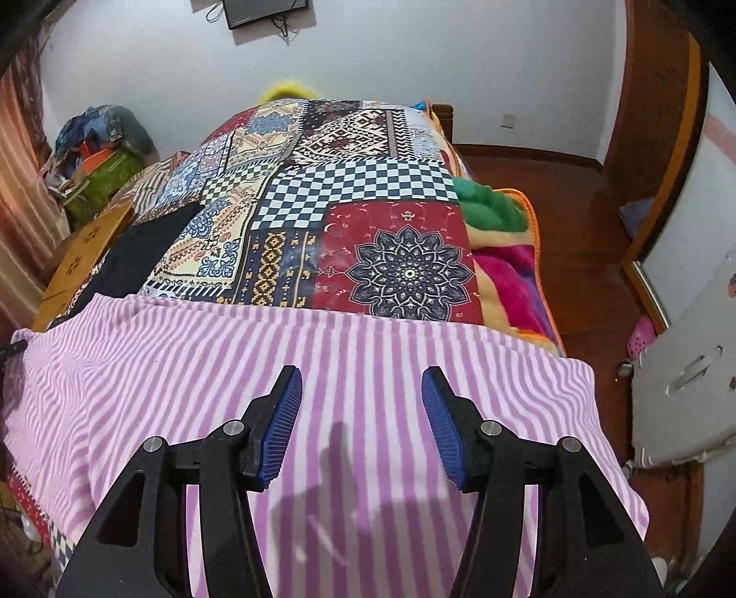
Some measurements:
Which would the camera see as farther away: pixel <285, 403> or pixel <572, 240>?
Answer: pixel <572, 240>
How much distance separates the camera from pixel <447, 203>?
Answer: 31.4 centimetres
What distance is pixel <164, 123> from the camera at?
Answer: 111.7 centimetres
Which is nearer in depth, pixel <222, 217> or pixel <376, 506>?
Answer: pixel <376, 506>
